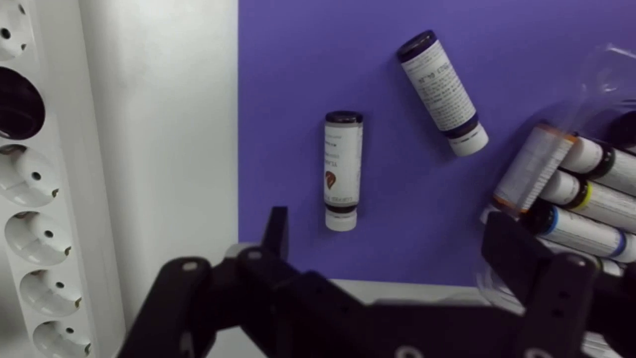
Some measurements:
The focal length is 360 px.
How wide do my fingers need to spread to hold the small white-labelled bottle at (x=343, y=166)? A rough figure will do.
Roughly 25 mm.
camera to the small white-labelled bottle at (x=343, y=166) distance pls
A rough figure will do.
Roughly 235 mm.
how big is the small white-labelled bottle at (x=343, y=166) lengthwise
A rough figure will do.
Roughly 85 mm.
